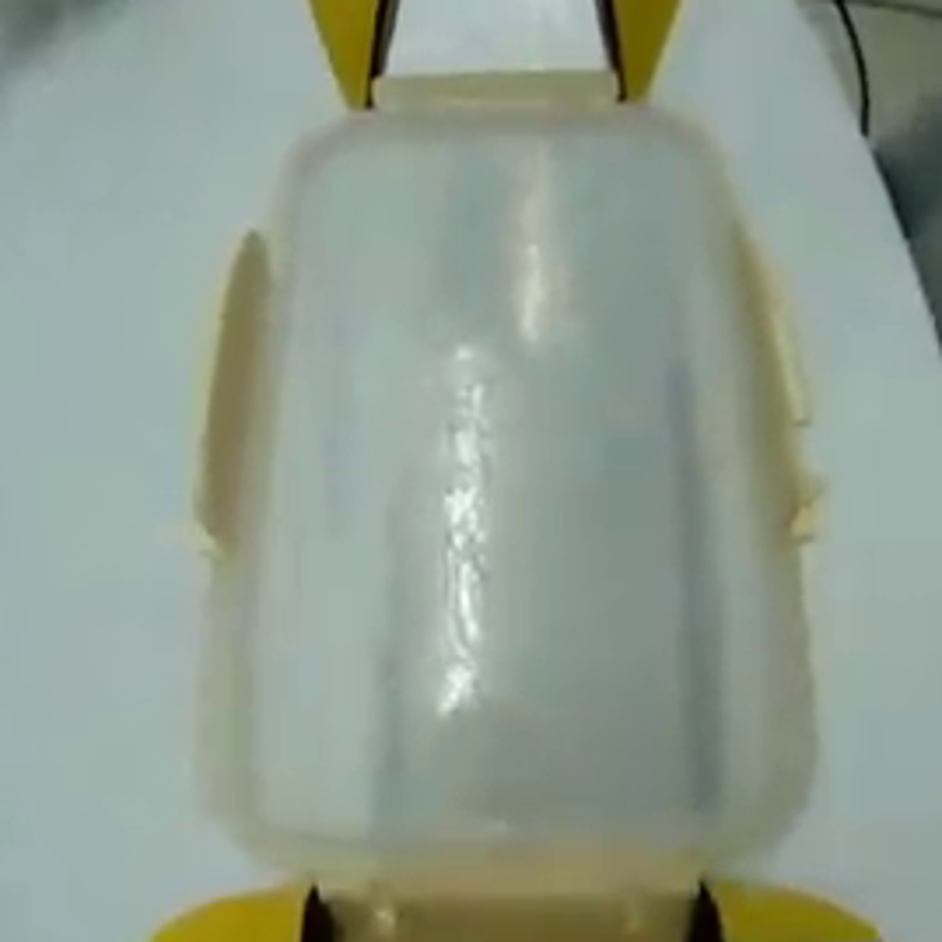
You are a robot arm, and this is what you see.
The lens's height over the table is 25.7 cm.
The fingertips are 12.4 cm off the table.
